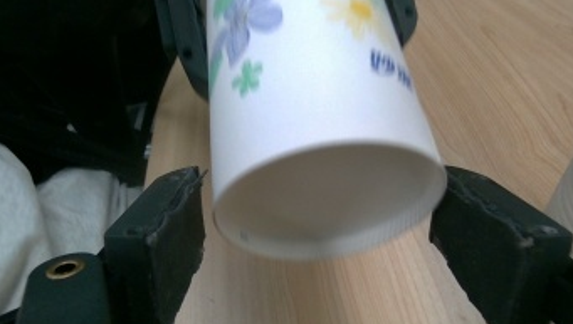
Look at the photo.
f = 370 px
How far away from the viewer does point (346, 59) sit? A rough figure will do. about 9 centimetres
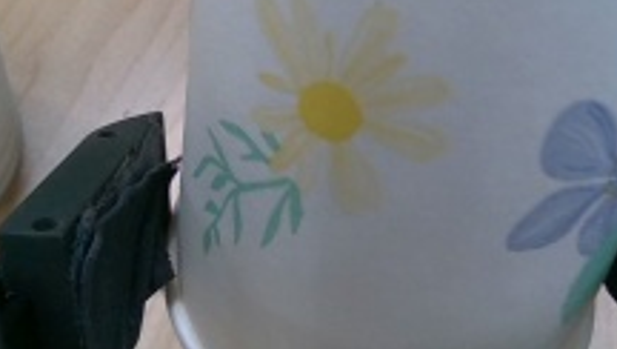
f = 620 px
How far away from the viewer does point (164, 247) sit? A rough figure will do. about 9 centimetres
